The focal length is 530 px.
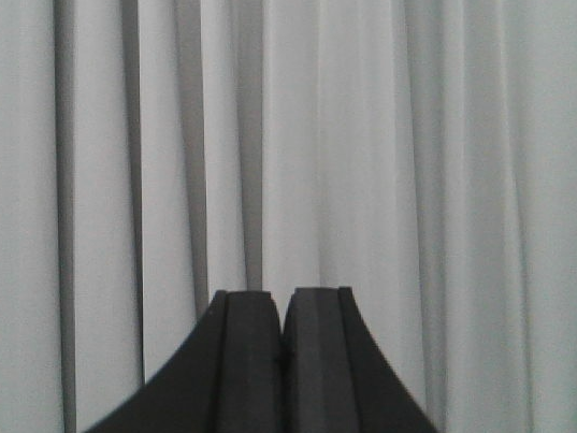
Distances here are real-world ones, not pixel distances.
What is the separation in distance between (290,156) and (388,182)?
136 millimetres

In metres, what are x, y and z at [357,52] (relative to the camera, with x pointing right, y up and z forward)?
(0.095, 0.227, 0.724)

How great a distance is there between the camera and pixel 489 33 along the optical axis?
74.0 cm

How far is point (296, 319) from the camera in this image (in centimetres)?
9.5

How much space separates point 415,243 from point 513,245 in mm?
149

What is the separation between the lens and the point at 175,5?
715 mm

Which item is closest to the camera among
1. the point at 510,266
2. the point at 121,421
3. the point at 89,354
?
the point at 121,421

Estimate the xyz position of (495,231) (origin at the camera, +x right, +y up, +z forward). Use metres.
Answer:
(0.287, -0.020, 0.745)

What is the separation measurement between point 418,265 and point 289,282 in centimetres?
17.6

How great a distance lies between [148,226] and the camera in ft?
2.279

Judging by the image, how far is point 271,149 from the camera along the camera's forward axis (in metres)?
0.700

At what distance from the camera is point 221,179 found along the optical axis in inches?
27.49

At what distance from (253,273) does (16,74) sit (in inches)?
16.20

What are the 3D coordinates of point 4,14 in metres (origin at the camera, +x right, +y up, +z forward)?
(-0.377, 0.269, 0.696)

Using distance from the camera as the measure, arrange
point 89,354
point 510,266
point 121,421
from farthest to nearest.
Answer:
point 510,266, point 89,354, point 121,421

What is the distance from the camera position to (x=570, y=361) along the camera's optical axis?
2.364 feet

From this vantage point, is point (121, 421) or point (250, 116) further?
point (250, 116)

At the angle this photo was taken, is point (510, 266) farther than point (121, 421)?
Yes

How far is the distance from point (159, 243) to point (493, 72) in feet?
1.697

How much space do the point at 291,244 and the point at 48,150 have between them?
348 millimetres

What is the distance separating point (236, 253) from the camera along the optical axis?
0.705 meters

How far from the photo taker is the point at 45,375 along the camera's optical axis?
71.0 cm
